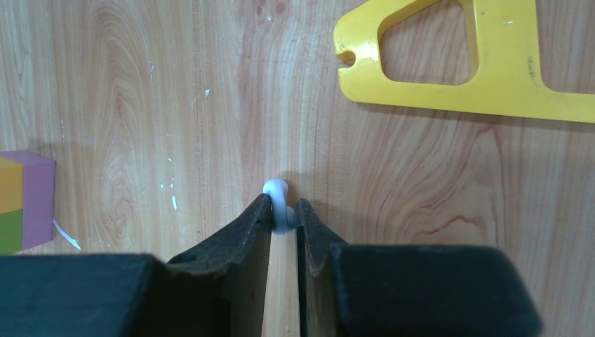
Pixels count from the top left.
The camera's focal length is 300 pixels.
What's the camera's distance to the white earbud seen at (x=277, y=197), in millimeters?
about 146 millimeters

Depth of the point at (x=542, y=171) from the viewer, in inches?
about 4.7 inches

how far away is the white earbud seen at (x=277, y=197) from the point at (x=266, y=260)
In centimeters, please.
about 2.9 centimeters

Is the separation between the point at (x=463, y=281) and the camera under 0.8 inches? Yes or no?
no

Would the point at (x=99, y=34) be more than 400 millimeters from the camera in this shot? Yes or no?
no

